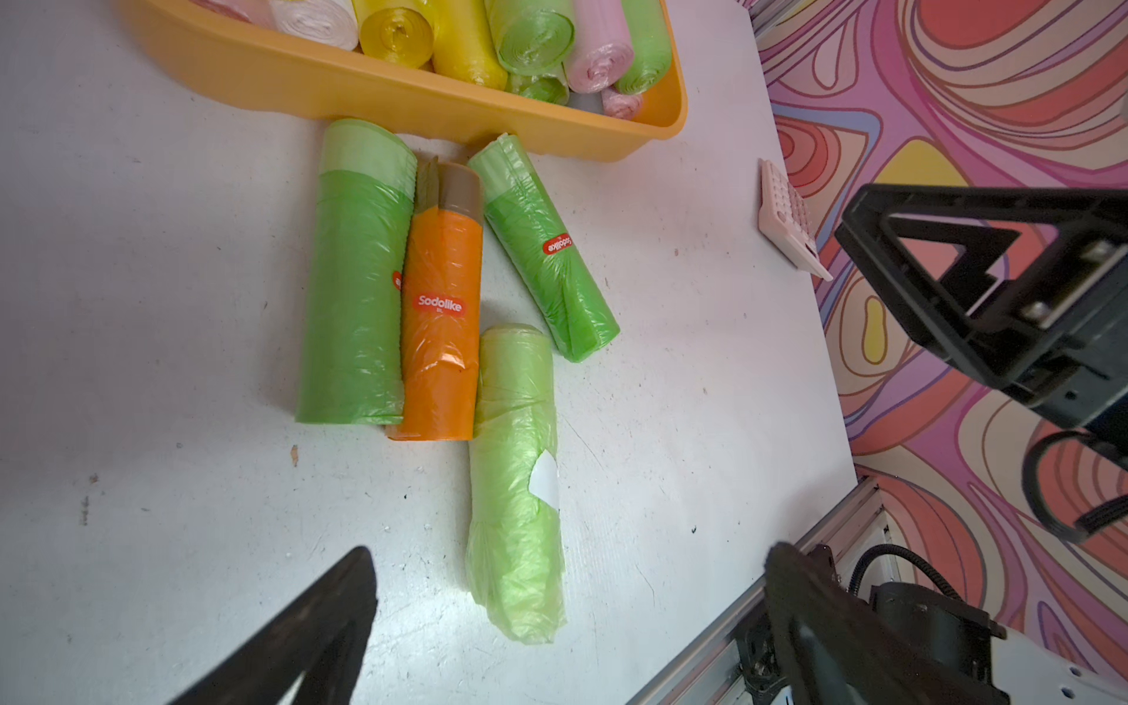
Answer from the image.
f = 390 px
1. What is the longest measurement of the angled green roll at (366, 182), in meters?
Approx. 0.145 m
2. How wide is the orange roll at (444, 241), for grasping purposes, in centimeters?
Approx. 4.0 cm
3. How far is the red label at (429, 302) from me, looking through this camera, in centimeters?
Approx. 20.8 cm
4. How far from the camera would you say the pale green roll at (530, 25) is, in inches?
Approx. 8.7 in
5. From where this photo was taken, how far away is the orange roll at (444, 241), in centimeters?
Approx. 21.5 cm
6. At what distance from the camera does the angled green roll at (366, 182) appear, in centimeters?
Approx. 20.1 cm
